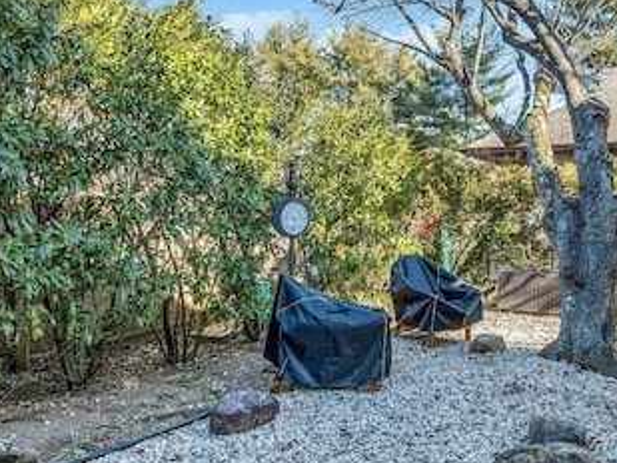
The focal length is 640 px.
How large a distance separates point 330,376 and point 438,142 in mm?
16565

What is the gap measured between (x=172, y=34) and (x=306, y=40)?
13.4 meters

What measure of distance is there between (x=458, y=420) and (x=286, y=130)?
5793mm

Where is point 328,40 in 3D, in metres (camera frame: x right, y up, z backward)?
(0.68, 6.07, -20.05)

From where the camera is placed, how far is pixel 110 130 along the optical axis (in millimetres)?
5027

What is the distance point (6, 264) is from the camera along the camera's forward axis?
4.14 metres

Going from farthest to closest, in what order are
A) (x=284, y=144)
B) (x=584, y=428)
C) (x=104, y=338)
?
(x=284, y=144) → (x=104, y=338) → (x=584, y=428)

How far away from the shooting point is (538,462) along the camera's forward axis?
3.24 meters

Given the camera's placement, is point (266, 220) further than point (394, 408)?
Yes

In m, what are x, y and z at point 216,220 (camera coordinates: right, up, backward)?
(-0.85, 0.12, -6.19)

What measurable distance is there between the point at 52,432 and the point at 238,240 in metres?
2.54

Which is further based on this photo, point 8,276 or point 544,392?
point 544,392

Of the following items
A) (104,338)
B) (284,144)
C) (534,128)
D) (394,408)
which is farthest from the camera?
(284,144)

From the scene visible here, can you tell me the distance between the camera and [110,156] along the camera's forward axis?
504cm

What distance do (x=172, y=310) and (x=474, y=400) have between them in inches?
125

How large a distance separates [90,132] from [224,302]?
2.24m

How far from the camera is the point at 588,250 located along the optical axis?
575cm

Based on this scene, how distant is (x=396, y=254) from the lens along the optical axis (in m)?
8.83

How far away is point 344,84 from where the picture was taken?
63.4ft

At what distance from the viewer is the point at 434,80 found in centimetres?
2125

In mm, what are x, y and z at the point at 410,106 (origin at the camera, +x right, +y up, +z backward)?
(3475, 4221, -21171)

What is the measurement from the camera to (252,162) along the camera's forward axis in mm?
6530

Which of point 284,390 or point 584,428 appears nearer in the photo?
point 584,428
